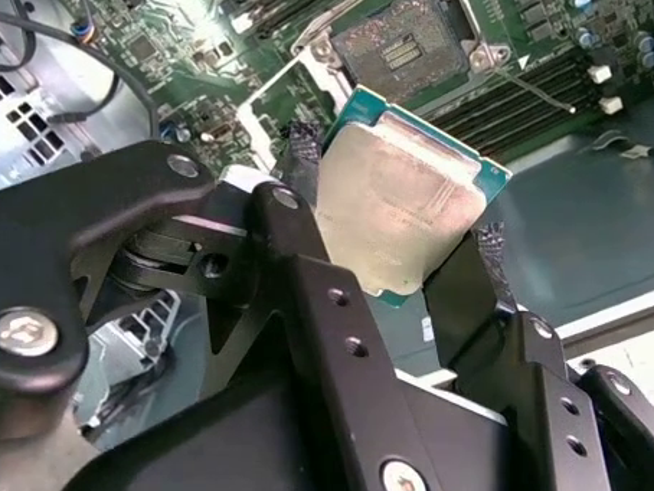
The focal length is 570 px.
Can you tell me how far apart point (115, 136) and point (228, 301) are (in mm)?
288

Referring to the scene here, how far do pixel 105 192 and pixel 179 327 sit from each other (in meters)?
0.342

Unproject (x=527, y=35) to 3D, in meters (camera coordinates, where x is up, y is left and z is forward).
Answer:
(0.111, -0.106, 0.299)

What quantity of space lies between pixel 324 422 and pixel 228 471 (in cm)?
1.3

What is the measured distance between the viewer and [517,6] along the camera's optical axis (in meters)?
0.291

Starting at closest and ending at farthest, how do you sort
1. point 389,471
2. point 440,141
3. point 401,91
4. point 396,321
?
1. point 389,471
2. point 440,141
3. point 396,321
4. point 401,91

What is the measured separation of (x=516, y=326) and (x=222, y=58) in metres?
0.250

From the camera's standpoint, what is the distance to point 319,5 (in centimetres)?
29.4

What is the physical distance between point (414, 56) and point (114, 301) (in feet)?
0.829

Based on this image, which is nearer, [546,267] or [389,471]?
[389,471]

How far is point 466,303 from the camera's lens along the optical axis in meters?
0.138

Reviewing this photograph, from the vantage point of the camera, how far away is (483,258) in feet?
0.460

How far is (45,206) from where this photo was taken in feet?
0.263

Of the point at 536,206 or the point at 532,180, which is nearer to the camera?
the point at 536,206

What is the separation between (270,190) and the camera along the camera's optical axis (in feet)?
0.370

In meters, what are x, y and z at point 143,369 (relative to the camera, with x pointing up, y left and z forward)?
(-0.075, 0.110, 0.346)

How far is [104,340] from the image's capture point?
33.1 centimetres

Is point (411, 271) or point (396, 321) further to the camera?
point (396, 321)

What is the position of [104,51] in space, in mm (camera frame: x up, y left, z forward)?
(107, 122, 316)

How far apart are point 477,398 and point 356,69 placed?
23.6cm

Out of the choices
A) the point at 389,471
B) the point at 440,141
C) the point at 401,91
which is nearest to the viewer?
the point at 389,471

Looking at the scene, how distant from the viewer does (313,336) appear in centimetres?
7.7

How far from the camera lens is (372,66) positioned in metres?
0.311
